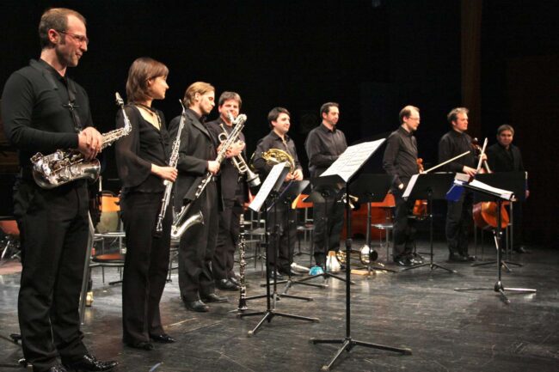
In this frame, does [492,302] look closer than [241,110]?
Yes

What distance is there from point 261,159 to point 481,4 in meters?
5.87

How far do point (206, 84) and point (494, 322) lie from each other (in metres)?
2.91

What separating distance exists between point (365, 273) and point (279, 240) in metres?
1.07

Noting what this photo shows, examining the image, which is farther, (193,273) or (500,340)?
(193,273)

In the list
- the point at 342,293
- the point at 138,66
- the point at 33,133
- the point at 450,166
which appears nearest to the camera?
the point at 33,133

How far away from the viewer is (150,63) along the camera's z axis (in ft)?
11.6

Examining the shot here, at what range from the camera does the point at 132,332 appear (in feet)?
11.6

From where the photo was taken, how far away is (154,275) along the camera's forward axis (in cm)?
363

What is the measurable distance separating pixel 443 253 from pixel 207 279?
4.28 m

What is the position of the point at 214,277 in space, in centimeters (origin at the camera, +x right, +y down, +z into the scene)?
(-62, 87, 562)

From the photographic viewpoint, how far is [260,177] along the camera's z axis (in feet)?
20.6

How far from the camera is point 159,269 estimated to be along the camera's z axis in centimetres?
364

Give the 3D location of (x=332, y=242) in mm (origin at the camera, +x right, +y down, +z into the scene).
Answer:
(603, 648, 6691)

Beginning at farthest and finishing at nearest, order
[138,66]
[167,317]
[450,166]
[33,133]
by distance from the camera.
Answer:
[450,166], [167,317], [138,66], [33,133]

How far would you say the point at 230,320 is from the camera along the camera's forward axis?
4.34 meters

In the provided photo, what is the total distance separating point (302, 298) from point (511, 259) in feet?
12.3

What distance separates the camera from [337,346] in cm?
363

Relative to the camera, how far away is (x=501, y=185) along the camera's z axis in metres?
6.26

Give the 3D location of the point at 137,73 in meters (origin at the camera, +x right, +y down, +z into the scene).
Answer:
(-0.86, -0.68, 3.54)

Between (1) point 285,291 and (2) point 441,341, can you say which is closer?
(2) point 441,341

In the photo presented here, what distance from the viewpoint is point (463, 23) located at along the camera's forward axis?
32.9 ft

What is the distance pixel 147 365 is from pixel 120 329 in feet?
3.09
